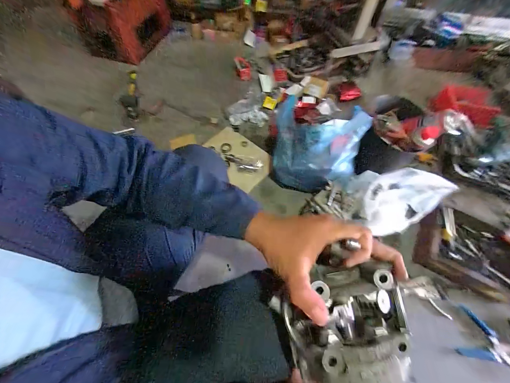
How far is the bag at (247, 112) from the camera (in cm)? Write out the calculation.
Edge pixels: (226, 114), (267, 115)
Physical size ≈ 20.0 cm
Size in the image = √((267 - 226)² + (115 - 114)²) = 41 px
Focal length ≈ 220 px
Depth = focal length · physical size / size in the image = 220 · 20.0 / 41 = 107.3 cm
